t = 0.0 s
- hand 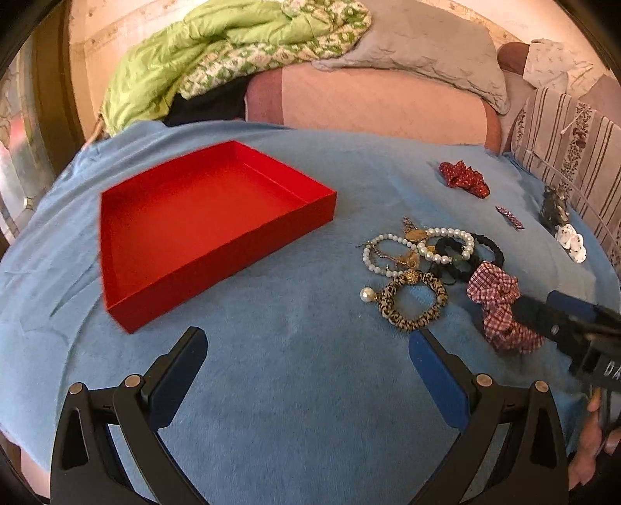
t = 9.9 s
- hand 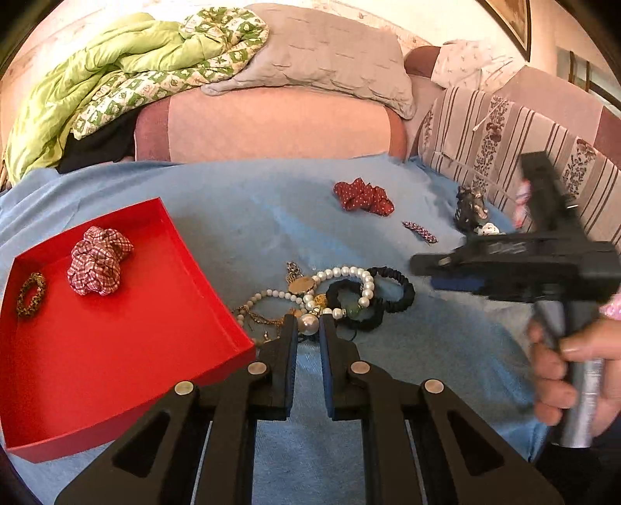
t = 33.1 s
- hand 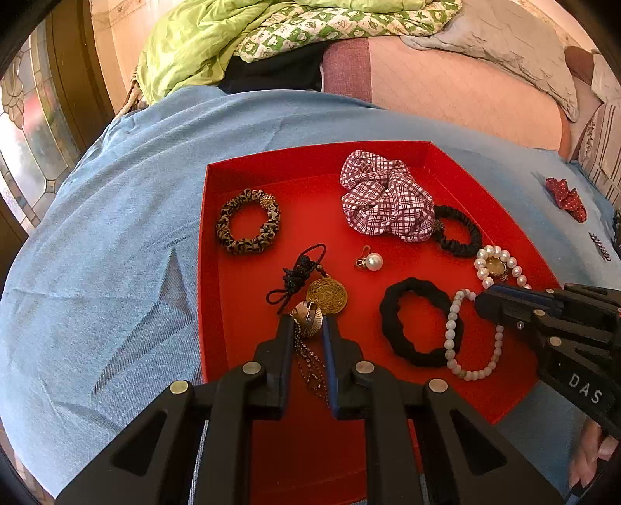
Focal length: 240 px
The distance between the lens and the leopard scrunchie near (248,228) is 0.179 m.
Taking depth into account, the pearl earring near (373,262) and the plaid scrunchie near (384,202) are 0.044 m apart.
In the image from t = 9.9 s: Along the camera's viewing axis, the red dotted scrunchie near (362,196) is 0.351 m out.
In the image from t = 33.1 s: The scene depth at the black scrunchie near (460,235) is 0.177 m.
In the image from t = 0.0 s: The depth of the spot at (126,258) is 0.219 m.
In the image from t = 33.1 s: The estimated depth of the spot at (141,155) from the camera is 0.266 m.
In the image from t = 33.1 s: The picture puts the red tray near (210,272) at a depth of 0.134 m.
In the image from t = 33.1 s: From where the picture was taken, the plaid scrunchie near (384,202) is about 0.158 m away.
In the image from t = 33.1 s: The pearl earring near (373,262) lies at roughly 0.150 m from the camera.
